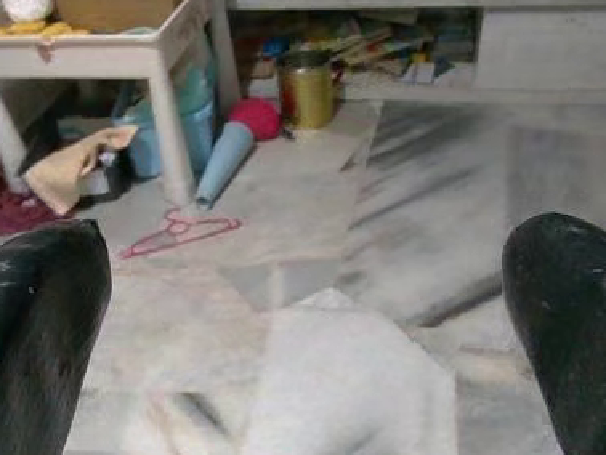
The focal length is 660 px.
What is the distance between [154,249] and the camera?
1.300m

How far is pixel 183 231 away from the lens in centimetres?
134.0

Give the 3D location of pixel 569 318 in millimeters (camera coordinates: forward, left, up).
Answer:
(82, -32, -11)

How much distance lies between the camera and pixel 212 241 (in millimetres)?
1310

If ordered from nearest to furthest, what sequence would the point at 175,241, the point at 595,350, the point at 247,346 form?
the point at 595,350 → the point at 247,346 → the point at 175,241

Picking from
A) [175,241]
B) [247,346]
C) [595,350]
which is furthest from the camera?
[175,241]

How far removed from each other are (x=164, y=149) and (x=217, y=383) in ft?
1.743

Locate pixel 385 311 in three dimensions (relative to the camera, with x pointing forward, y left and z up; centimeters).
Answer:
(112.9, -13.9, -14.2)

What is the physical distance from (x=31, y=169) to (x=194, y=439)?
0.723 metres

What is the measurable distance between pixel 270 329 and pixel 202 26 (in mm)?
781

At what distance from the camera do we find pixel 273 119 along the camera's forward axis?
1573 millimetres

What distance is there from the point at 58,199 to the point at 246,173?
1.354 feet

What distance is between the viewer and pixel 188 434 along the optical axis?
3.166 ft

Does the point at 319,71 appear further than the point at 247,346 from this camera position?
Yes

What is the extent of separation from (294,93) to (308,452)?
2.999 feet

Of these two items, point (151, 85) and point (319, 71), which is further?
point (319, 71)

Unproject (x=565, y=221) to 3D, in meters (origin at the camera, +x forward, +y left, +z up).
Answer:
(0.093, -0.036, 0.001)

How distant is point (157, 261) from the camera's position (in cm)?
126.8

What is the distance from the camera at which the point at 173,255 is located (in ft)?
4.207

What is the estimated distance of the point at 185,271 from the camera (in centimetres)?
124.2

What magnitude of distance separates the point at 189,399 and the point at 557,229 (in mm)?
982

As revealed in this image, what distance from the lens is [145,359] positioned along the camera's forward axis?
1.079 metres
